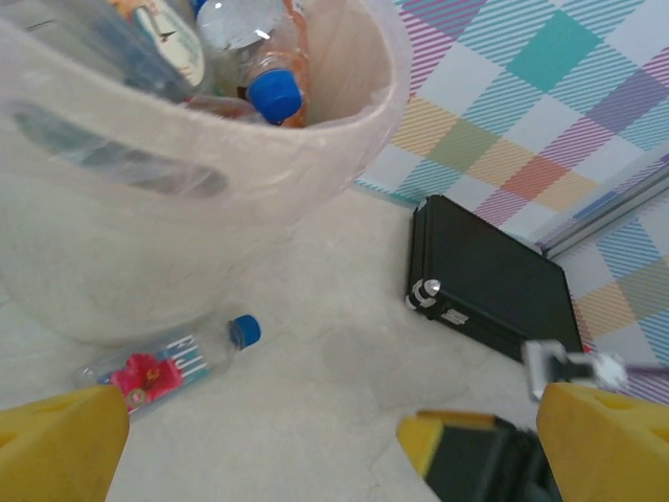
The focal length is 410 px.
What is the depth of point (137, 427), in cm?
34.9
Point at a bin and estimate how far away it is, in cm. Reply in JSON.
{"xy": [112, 261], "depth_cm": 24.3}
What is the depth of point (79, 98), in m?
0.143
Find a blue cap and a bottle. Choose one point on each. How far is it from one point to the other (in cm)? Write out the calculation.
Blue cap: pixel (275, 94), depth ~ 24.8 cm
Bottle: pixel (182, 356), depth ~ 34.7 cm
Difference across the image ~ 20.5 cm
Depth difference = 34.7 - 24.8 = 9.9 cm
Straight-line distance = sqrt(difference across the image**2 + depth difference**2) = sqrt(20.5**2 + 9.9**2) = 22.8 cm
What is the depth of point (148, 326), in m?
0.341
